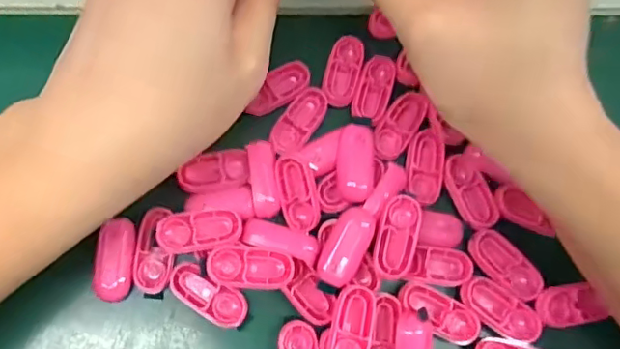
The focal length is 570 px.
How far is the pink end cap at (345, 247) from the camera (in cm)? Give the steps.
Endpoints: (362, 207), (327, 284)
Real span ≈ 3.5 cm
Span in pixels = √((362 - 327)² + (284 - 207)²) = 85 px
Distance = focal length · real span / span in pixels = 570 · 3.5 / 85 = 23.5 cm
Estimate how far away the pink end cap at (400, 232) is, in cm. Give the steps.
Endpoints: (406, 195), (388, 279)
Real span ≈ 3.5 cm
Span in pixels = √((406 - 388)² + (279 - 195)²) = 86 px
Distance = focal length · real span / span in pixels = 570 · 3.5 / 86 = 23.2 cm
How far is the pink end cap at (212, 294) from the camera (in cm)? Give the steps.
Endpoints: (172, 274), (245, 319)
Real span ≈ 3.5 cm
Span in pixels = √((245 - 172)² + (319 - 274)²) = 86 px
Distance = focal length · real span / span in pixels = 570 · 3.5 / 86 = 23.2 cm
